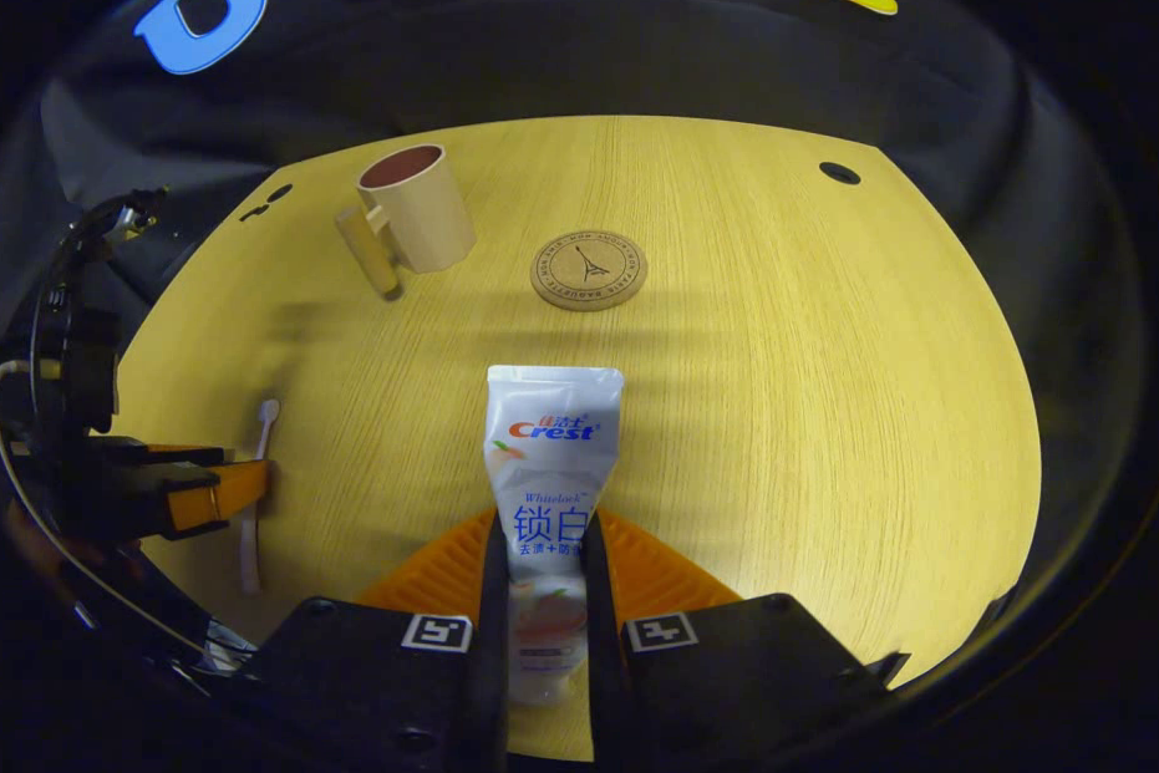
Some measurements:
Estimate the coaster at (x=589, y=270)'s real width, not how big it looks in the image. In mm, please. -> roughly 90mm
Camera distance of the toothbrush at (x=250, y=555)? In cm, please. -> Maybe 20.7cm.
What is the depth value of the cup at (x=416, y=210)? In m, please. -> Close to 0.285m.
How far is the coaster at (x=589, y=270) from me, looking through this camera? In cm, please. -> 31.0cm from the camera.
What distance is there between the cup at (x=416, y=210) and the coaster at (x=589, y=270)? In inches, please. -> About 5.8in, straight-line.
